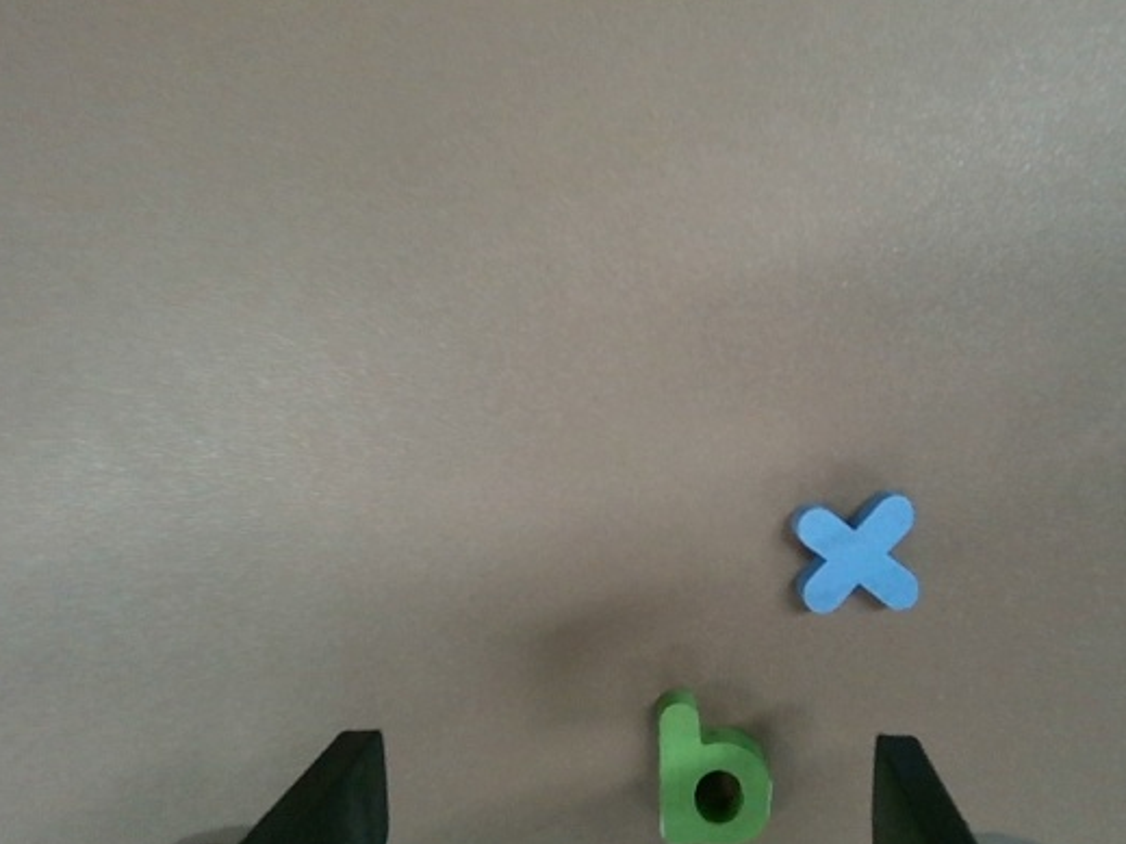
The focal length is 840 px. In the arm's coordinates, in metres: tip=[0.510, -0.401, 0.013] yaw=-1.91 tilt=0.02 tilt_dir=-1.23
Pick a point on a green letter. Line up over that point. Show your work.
Green letter: pixel (712, 769)
Where the gripper would land: (632, 743)
Gap right in the picture ≈ 0.017 m
Gap up in the picture ≈ -0.003 m
Picture right, in the arm's axes = (cos(yaw), sin(yaw)) = (cos(-1.91), sin(-1.91)) = (-0.333, -0.943)
Picture up, in the arm's axes = (-sin(yaw), cos(yaw)) = (0.943, -0.333)
Move = gap right × picture right + gap up × picture up = 0.017 × (-0.333, -0.943) + (-0.003) × (0.943, -0.333) = (-0.008, -0.015) m
Target = tip + move = (0.510, -0.401) + (-0.008, -0.015) = (0.502, -0.416) m
Distance to move = √((-0.008)² + (-0.015)²) = 0.017 m
Lined up to begin with (within 0.02 m)? 0.017 < 0.02, so yes
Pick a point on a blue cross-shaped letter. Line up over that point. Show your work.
Blue cross-shaped letter: pixel (860, 556)
Where the gripper would land: (632, 743)
Gap right in the picture ≈ 0.049 m
Gap up in the picture ≈ 0.042 m
Picture right, in the arm's axes = (cos(yaw), sin(yaw)) = (cos(-1.91), sin(-1.91)) = (-0.333, -0.943)
Picture up, in the arm's axes = (-sin(yaw), cos(yaw)) = (0.943, -0.333)
Move = gap right × picture right + gap up × picture up = 0.049 × (-0.333, -0.943) + 0.042 × (0.943, -0.333) = (0.023, -0.060) m
Target = tip + move = (0.510, -0.401) + (0.023, -0.060) = (0.533, -0.461) m
Distance to move = √(0.023² + (-0.060)²) = 0.064 m
Lined up to begin with (within 0.02 m)? 0.064 ≥ 0.02, so no
